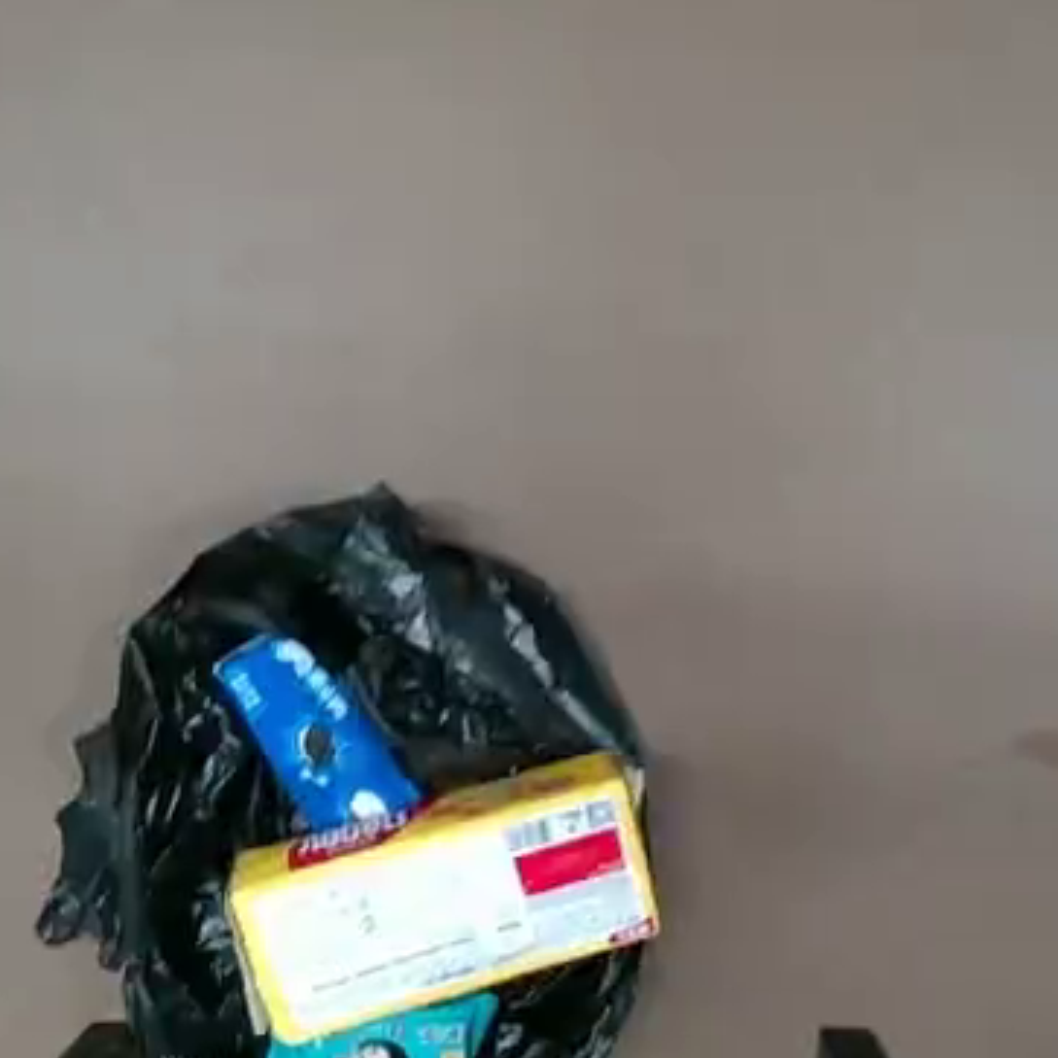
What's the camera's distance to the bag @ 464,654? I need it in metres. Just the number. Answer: 0.540
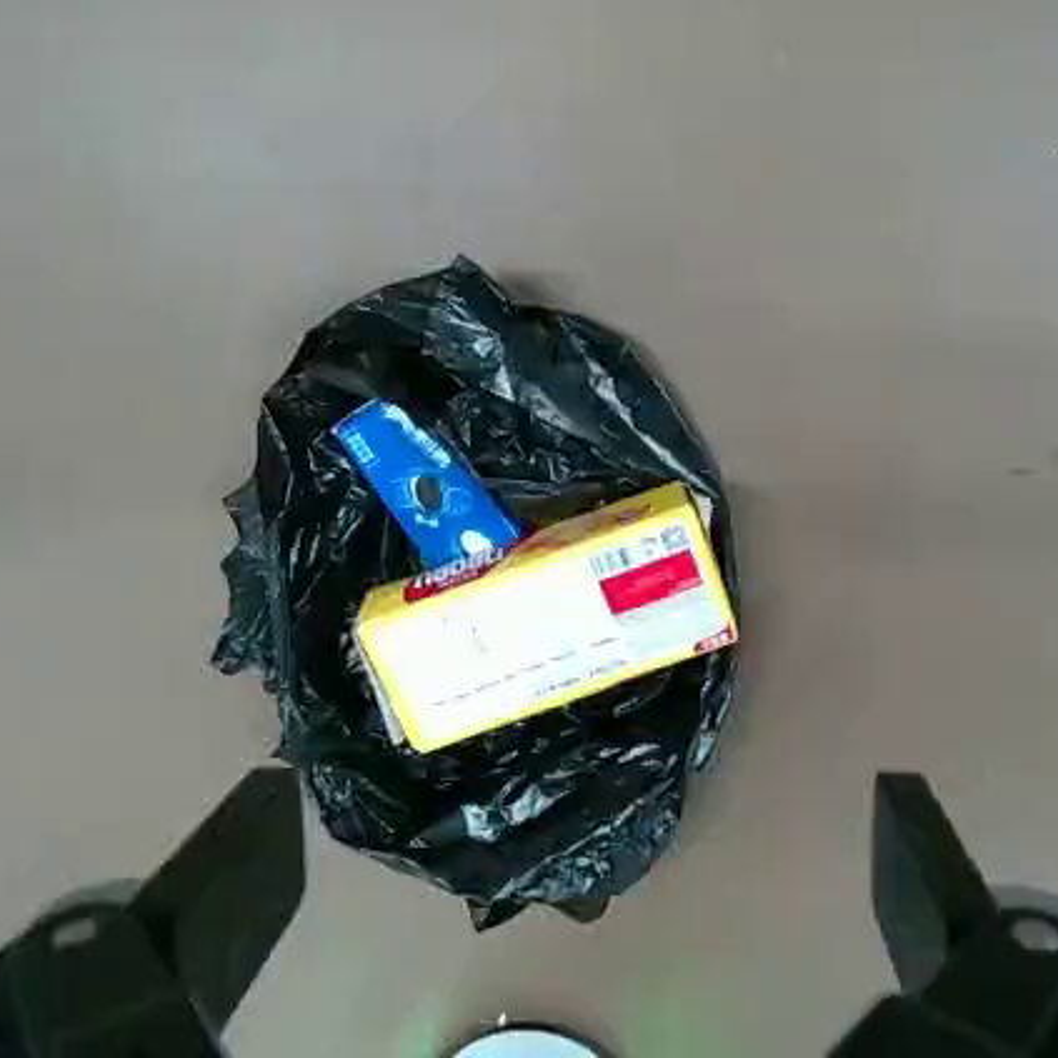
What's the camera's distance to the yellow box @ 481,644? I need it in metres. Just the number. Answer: 0.546
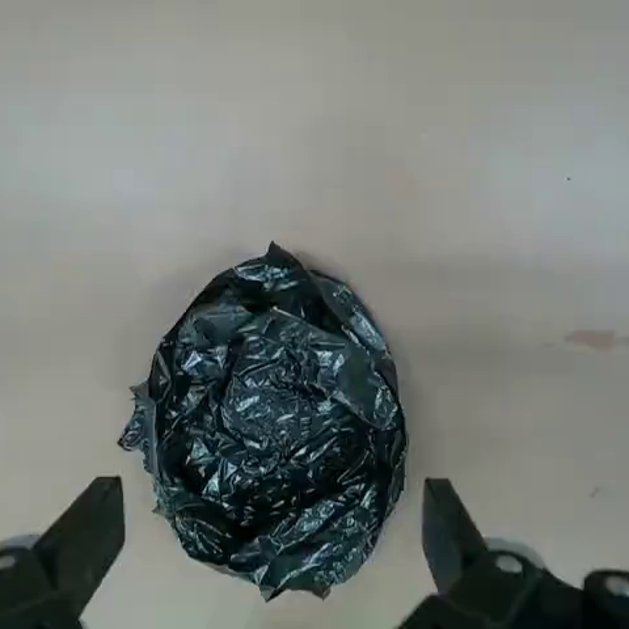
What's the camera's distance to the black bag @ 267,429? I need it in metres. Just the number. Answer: 0.620
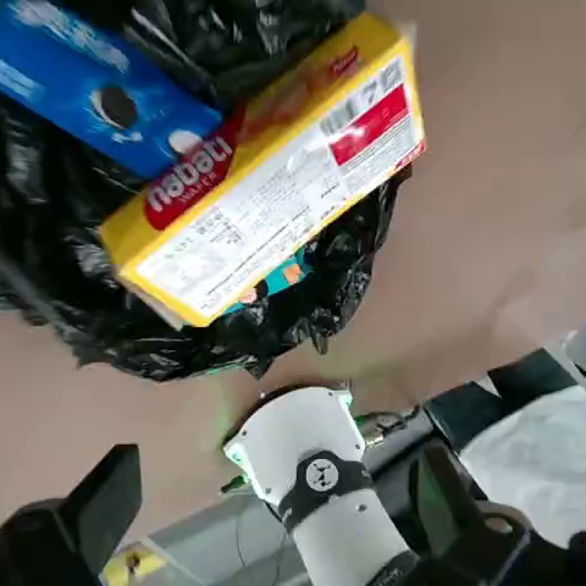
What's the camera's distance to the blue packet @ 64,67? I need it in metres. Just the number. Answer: 0.209
